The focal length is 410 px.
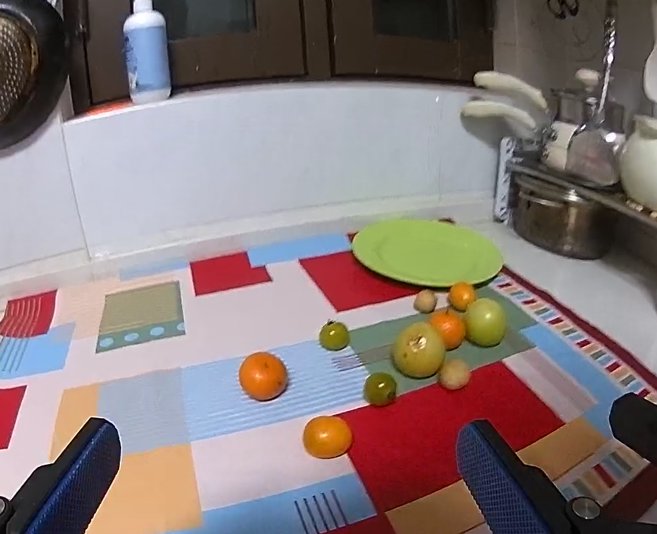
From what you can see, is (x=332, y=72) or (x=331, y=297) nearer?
(x=331, y=297)

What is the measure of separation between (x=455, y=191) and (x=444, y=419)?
0.513 m

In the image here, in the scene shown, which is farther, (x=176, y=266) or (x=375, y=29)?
(x=375, y=29)

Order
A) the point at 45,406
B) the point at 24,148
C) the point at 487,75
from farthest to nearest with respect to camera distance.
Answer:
the point at 487,75 → the point at 24,148 → the point at 45,406

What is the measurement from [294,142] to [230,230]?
0.162 metres

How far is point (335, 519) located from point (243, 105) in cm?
51.2

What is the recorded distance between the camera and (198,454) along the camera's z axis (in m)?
0.280

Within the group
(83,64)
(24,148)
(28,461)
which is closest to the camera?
(28,461)

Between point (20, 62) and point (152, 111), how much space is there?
0.200 meters

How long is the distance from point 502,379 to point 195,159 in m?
0.475

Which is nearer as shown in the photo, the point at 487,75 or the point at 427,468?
the point at 427,468

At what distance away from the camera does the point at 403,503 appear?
24.2 cm

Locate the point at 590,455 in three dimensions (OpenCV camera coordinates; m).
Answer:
(0.222, 0.147, 0.261)

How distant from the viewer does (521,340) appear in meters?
0.411

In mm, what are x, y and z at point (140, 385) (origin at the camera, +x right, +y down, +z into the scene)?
(-179, 111, 349)

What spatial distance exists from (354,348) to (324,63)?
1.537 ft

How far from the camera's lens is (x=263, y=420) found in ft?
1.037

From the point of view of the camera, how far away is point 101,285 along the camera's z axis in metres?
0.525

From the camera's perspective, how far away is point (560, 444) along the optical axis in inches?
10.90

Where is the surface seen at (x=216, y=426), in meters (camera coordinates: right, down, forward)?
(-0.091, 0.131, 0.308)

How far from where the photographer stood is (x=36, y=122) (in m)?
0.416

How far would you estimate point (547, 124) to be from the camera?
618mm

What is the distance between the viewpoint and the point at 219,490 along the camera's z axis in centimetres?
25.0
